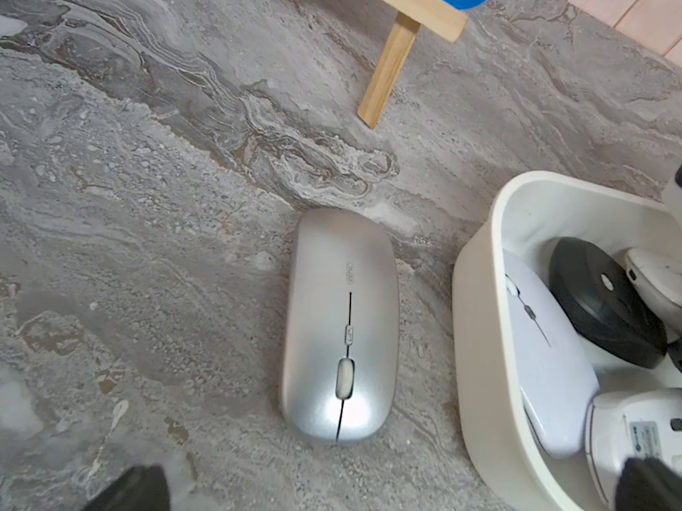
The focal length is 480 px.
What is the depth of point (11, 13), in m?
0.250
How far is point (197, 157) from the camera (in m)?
0.256
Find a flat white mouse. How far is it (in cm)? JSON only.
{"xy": [549, 363], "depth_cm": 25.4}
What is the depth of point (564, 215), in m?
0.282
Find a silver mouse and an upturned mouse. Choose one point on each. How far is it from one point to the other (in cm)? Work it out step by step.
Silver mouse: pixel (342, 323), depth: about 22.1 cm
Upturned mouse: pixel (653, 436), depth: about 24.1 cm
Gap across the image: about 16.5 cm
Depth gap = 24.1 - 22.1 = 2.0 cm
Straight-line distance = sqrt(gap across the image^2 + depth gap^2) = sqrt(16.5^2 + 2.0^2) = 16.6 cm
